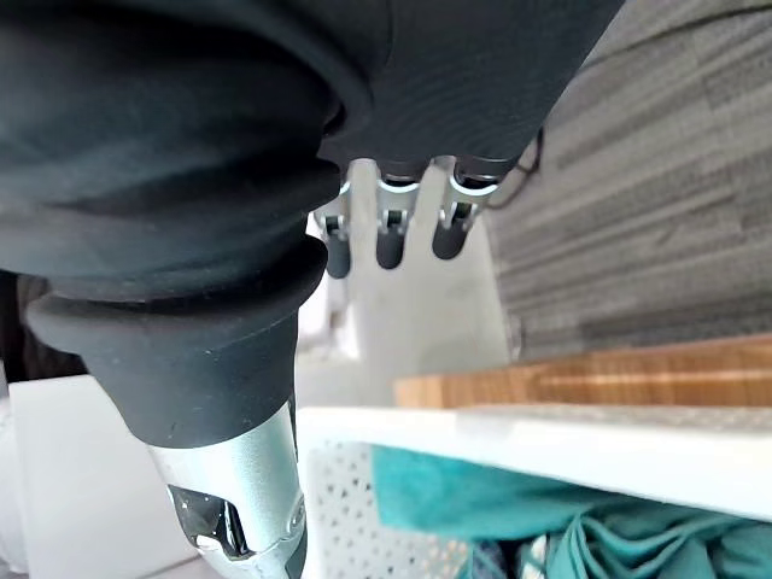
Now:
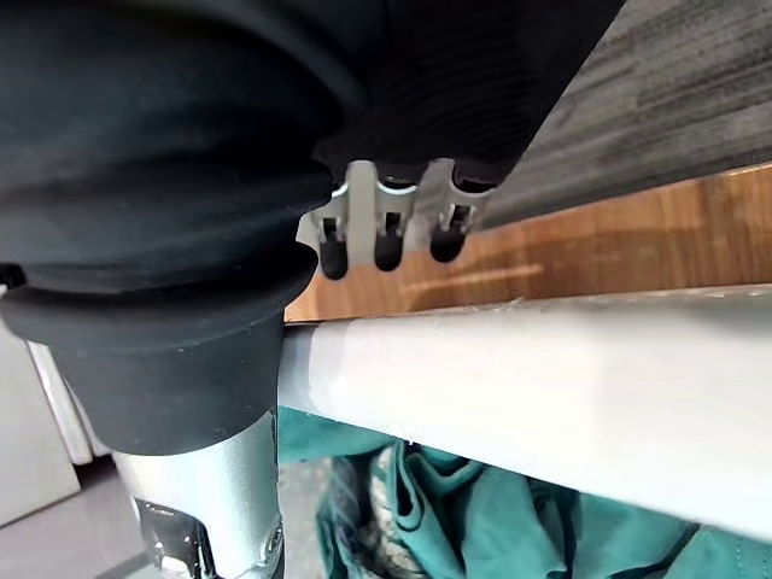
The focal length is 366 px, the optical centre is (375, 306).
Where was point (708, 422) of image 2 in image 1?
out of view
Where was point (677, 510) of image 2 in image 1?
out of view
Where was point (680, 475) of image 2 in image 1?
out of view
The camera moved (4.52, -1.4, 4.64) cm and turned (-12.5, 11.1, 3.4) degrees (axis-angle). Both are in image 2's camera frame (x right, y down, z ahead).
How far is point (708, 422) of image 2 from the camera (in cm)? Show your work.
Same point in image 1: out of view, so can't triangulate
Estimated depth: about 4.4 cm
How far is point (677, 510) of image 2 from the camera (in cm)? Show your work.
Same point in image 1: out of view, so can't triangulate
Estimated depth: about 5.0 cm
